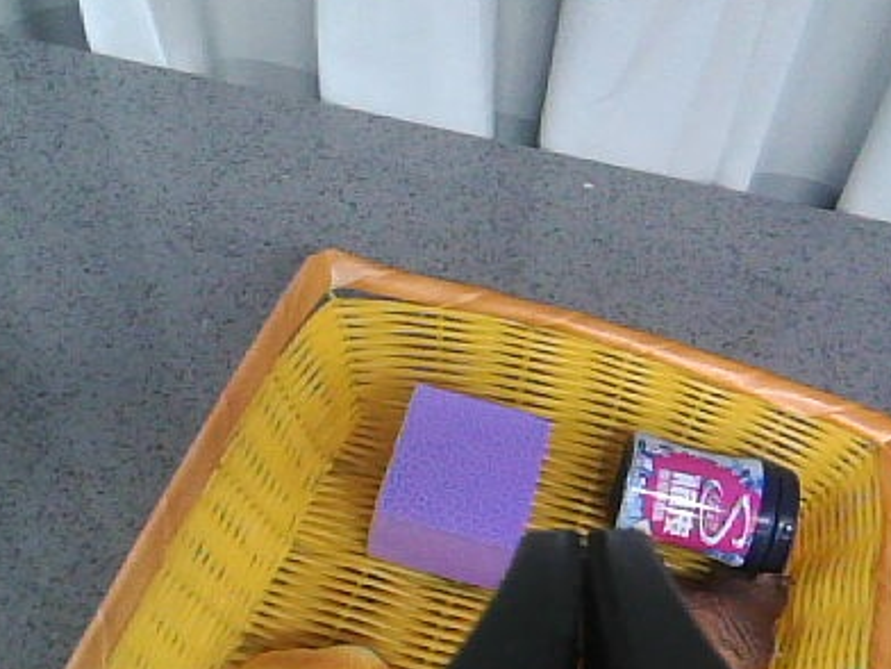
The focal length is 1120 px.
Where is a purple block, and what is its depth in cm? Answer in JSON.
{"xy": [458, 497], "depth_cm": 44.8}
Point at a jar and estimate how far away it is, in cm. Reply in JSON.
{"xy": [723, 508], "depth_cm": 48.6}
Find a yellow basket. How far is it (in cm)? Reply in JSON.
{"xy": [244, 565], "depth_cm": 45.5}
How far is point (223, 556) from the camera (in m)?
0.444
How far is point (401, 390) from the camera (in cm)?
52.2
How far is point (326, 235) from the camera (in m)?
0.590
